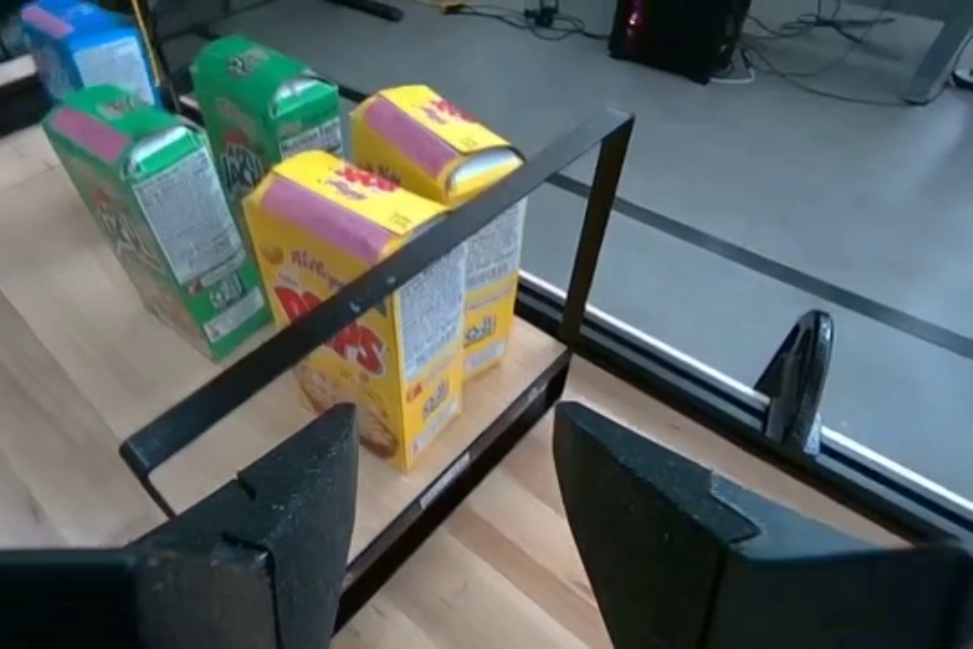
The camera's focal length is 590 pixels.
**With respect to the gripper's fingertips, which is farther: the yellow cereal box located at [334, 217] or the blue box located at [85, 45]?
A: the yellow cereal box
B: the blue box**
B

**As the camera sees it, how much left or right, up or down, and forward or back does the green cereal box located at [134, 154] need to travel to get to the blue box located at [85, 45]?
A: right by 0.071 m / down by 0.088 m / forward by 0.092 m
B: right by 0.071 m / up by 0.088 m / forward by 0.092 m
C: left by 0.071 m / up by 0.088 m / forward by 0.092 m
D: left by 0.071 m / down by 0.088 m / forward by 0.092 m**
C

